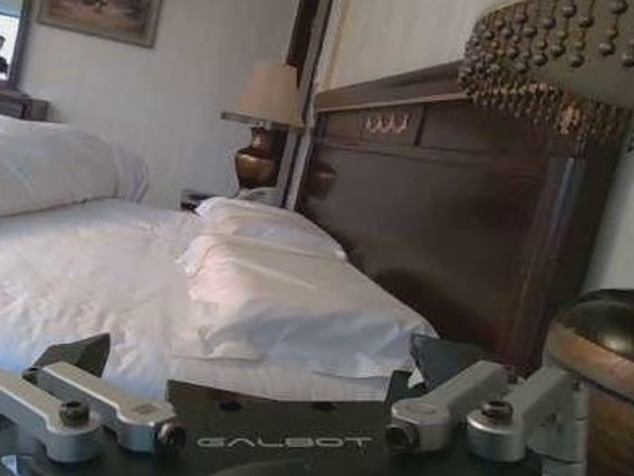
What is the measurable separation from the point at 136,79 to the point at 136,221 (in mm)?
2405

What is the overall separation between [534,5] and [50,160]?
5.779ft

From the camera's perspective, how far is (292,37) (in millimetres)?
4265

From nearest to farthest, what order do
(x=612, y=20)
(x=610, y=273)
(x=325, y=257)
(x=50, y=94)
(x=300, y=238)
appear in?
(x=612, y=20), (x=610, y=273), (x=325, y=257), (x=300, y=238), (x=50, y=94)

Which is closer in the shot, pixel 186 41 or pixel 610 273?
pixel 610 273

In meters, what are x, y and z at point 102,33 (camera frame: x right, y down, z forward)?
(-1.451, -1.393, 4.068)

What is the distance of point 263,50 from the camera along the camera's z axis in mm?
4308

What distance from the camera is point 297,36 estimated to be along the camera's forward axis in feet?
13.885

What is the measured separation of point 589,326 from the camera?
0.453 meters

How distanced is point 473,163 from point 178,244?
944mm

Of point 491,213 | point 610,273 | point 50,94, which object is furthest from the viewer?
point 50,94

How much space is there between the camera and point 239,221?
1.950m

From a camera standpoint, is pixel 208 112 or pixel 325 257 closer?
pixel 325 257

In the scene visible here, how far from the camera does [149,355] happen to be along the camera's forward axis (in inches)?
37.13

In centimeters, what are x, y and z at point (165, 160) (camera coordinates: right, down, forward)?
(-106.0, -54.1, 430.6)

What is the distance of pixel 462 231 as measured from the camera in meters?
1.275

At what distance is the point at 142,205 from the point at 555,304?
6.021ft

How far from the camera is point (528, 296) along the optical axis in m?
0.970

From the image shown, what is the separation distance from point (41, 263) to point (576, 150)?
1.019 m

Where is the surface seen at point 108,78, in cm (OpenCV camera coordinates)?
(-142.2, -109.5, 413.3)

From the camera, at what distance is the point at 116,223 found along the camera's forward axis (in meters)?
1.977

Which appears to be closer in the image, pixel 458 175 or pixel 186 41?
pixel 458 175

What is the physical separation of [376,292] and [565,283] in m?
0.391
